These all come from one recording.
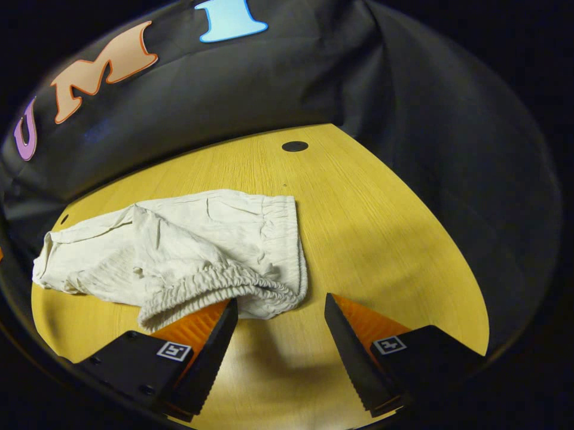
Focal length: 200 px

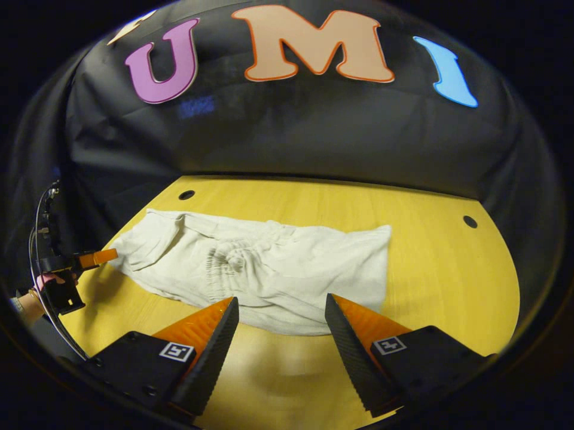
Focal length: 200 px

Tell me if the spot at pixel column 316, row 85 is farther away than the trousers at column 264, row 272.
yes
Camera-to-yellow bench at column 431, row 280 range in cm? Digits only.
24.8
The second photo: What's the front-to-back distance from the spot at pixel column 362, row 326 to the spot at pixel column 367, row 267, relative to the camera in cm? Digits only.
17.3
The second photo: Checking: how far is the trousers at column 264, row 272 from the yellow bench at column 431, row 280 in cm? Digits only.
29.6
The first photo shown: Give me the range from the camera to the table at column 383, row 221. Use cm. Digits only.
19.8
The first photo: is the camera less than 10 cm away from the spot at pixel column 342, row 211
no
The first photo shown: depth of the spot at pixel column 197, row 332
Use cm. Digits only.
7.7
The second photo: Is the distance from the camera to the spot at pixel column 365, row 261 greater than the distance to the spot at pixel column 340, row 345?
yes
